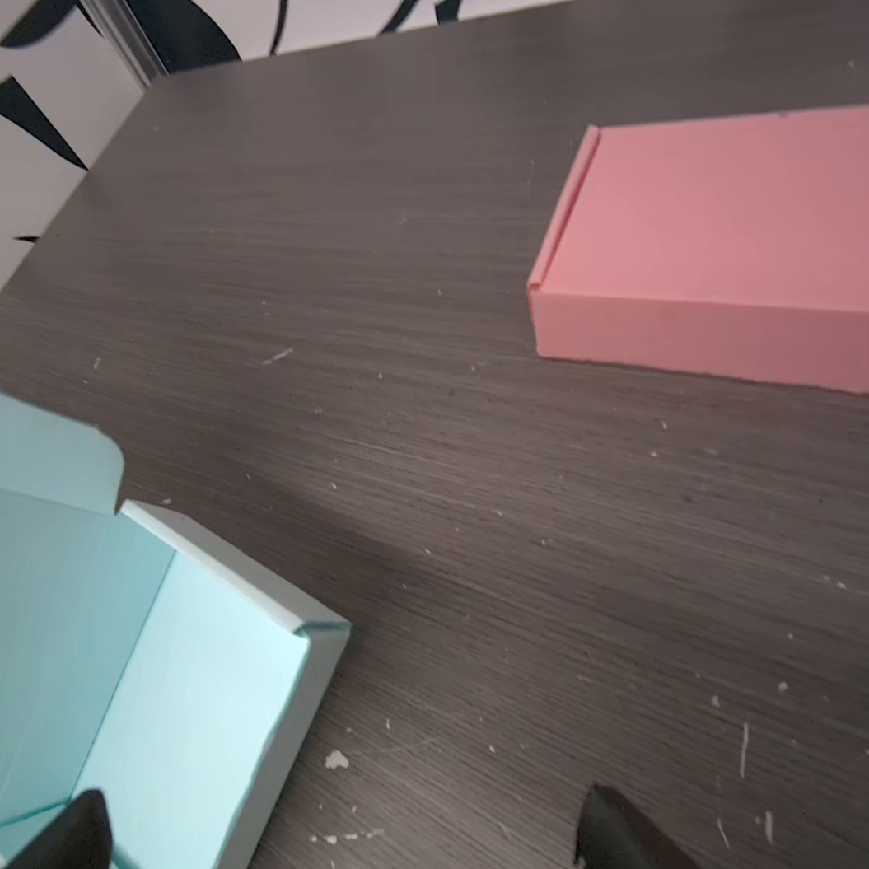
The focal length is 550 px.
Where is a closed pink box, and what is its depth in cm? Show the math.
Position in the image: (774, 238)
Edge pixels: (753, 379), (784, 113)
Size in pixels = √((784 - 753)² + (379 - 113)²) = 268 px
Actual size ≈ 10.9 cm
Depth = focal length × actual size / size in pixels = 550 × 10.9 / 268 = 22.4 cm
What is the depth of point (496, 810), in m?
0.211
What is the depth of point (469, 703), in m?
0.232
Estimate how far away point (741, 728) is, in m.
0.191
